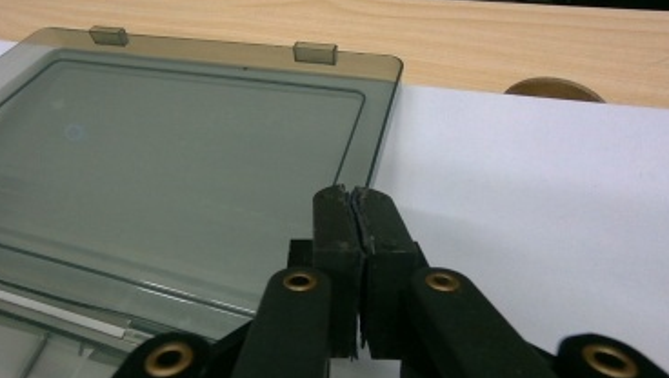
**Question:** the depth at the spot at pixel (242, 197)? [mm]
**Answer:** 155 mm.

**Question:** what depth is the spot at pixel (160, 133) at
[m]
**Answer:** 0.177 m, roughly.

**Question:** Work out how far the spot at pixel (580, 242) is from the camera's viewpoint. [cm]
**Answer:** I'd say 13.4 cm.

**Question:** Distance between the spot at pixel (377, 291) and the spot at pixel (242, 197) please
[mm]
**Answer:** approx 91 mm

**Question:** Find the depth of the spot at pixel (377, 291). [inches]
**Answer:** The spot at pixel (377, 291) sits about 3.0 in away.

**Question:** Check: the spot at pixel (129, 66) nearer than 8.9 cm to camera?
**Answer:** No.

